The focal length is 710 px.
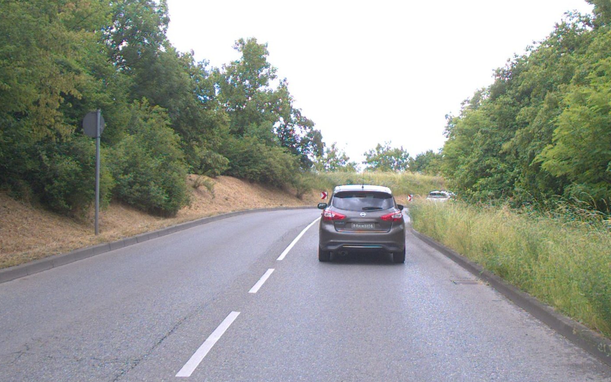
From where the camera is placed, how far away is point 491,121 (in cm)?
2770

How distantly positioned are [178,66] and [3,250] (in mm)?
19994

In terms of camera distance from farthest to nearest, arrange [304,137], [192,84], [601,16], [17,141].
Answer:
[304,137] > [192,84] > [601,16] > [17,141]

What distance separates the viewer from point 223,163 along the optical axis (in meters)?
47.1

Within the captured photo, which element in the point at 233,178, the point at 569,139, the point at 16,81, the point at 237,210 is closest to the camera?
the point at 16,81

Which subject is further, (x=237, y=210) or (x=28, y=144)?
(x=237, y=210)

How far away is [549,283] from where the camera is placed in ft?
28.3

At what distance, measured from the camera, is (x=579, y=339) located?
7.11 meters

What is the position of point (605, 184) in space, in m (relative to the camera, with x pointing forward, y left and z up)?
(14.45, -6.26, 0.12)

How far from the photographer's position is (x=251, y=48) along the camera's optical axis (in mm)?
55367

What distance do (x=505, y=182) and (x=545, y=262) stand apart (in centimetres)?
1348

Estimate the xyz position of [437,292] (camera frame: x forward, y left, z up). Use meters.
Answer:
(10.41, -1.95, -1.43)

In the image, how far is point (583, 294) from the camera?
7.44 meters

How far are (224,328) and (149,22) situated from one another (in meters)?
25.6

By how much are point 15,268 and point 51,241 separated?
543 centimetres

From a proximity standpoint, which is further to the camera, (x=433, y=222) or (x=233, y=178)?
(x=233, y=178)

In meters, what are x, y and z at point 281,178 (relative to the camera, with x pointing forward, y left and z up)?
(48.65, 1.61, 0.78)

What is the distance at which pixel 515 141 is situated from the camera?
1901cm

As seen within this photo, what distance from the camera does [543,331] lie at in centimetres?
758

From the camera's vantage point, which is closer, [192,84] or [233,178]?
[192,84]

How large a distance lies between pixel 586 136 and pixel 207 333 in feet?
28.2

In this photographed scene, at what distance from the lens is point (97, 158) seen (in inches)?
771

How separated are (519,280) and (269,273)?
14.7ft
